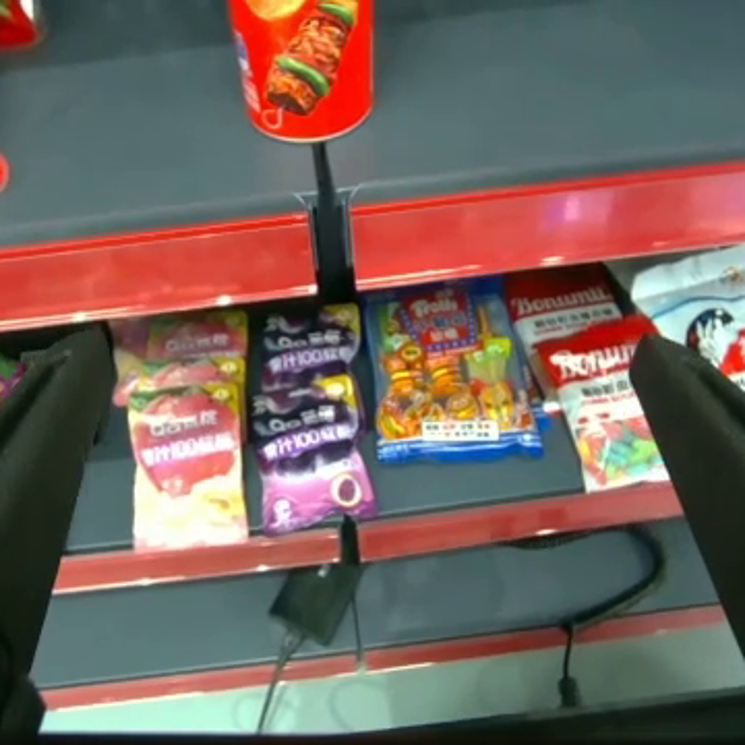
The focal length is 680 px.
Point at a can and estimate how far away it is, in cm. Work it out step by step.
Location: (305, 40)
Endpoints: (241, 71), (371, 71)
Apparent size = 371 − 241 = 130 px
Actual size ≈ 6.1 cm
Depth = focal length × actual size ÷ apparent size = 680 × 6.1 ÷ 130 = 31.9 cm
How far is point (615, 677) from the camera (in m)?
1.01
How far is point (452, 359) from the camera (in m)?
0.71
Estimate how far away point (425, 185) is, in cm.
31.1
